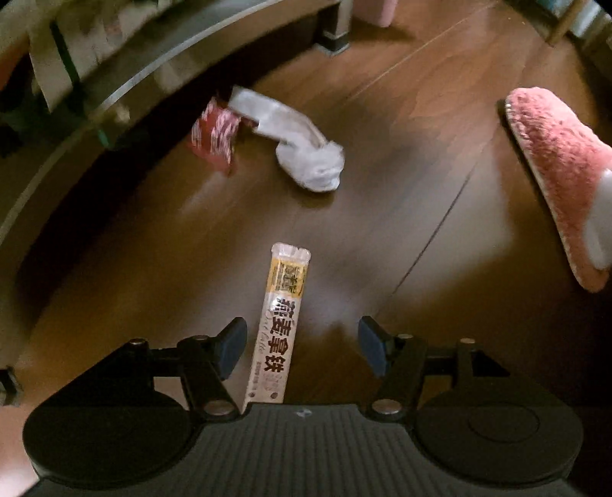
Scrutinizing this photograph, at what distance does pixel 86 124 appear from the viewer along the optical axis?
12.7 cm

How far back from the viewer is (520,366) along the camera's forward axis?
7.63 inches

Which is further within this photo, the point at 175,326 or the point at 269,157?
the point at 269,157

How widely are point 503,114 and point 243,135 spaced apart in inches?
12.85

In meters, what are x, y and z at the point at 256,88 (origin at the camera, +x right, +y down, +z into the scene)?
(-0.048, -0.170, 0.257)

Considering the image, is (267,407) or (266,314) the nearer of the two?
(267,407)

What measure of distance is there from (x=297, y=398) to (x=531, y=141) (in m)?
0.356

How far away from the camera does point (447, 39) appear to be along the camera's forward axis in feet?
1.016

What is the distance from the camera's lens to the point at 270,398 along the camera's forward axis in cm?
18.7

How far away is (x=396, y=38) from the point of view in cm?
29.7

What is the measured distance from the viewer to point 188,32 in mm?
143

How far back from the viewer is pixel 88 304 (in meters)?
0.197

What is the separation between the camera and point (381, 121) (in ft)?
0.828

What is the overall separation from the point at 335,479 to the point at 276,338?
0.164 meters

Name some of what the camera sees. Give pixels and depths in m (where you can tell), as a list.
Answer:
- long yellow-and-white stick wrapper (281,325): 0.200 m
- pink slipper (554,176)
- red wrapper (214,138): 0.225 m
- white sock-like rag (298,145): 0.217 m

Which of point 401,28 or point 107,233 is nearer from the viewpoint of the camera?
point 107,233

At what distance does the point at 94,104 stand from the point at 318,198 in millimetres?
184

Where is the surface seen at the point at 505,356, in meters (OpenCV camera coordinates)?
(0.182, 0.092, 0.196)
